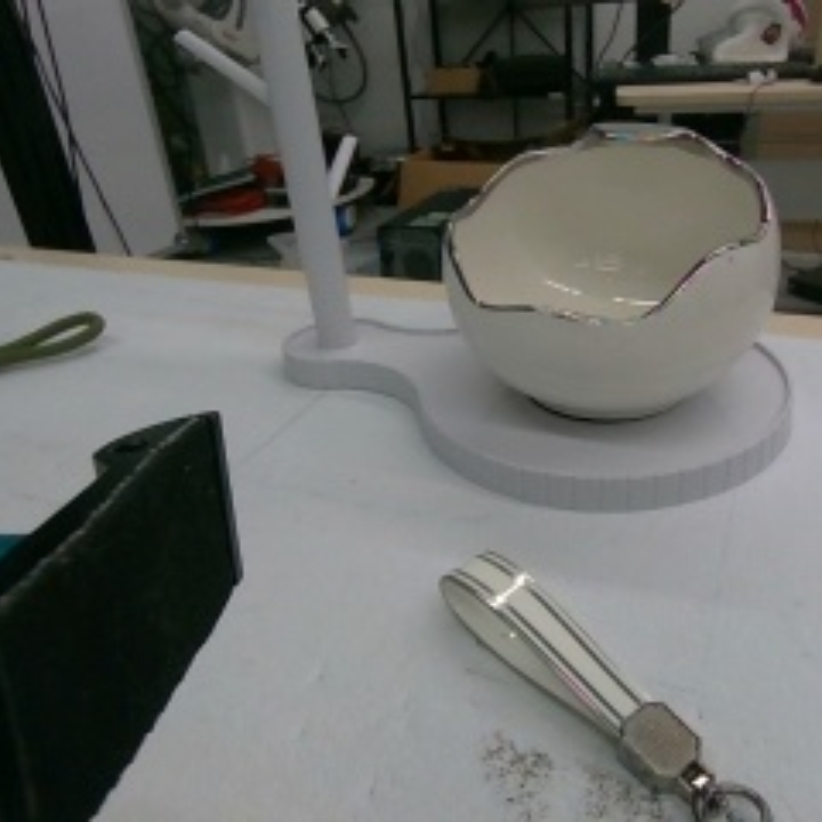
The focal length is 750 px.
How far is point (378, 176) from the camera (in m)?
3.04
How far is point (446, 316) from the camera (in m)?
0.45
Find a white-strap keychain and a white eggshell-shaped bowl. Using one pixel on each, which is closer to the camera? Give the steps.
White-strap keychain: at (498, 601), depth ≈ 21.7 cm
White eggshell-shaped bowl: at (611, 279), depth ≈ 35.4 cm
Depths: 21.7 < 35.4
Closer: white-strap keychain
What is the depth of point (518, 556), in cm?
25.8
